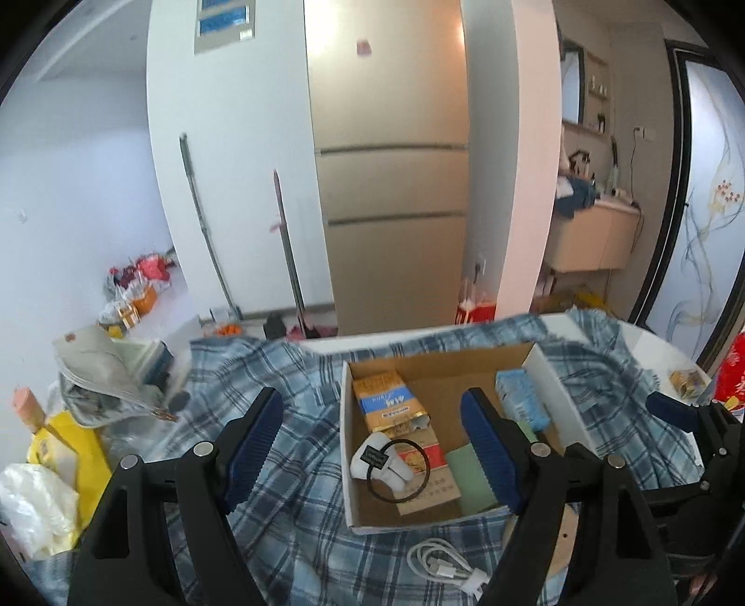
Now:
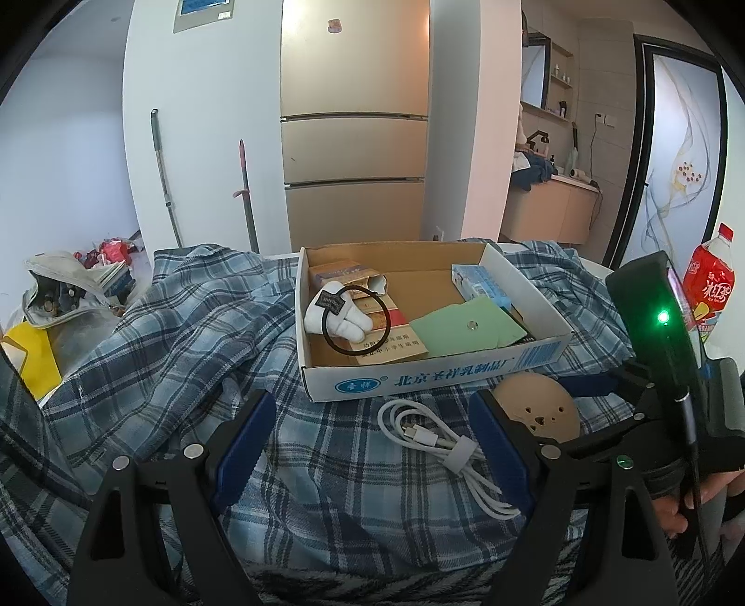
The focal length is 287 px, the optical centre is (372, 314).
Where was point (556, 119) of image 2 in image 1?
[595, 134]
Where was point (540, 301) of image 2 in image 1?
[576, 422]
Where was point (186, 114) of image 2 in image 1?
[216, 140]
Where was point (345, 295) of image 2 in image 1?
[389, 449]
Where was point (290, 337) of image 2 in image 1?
[335, 463]
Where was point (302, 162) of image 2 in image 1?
[339, 199]
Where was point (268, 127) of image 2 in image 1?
[302, 153]
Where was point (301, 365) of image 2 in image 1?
[349, 519]
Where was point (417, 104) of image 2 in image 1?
[456, 132]
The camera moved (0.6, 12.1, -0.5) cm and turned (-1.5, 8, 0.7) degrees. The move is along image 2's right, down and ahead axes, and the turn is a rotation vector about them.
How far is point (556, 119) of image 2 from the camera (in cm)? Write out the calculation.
In image 1: (595, 134)
Lens distortion: too large to triangulate
Depth ≈ 132.6 cm
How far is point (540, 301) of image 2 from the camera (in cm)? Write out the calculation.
In image 1: (576, 422)
Lens distortion: too large to triangulate
Depth ≈ 26.5 cm
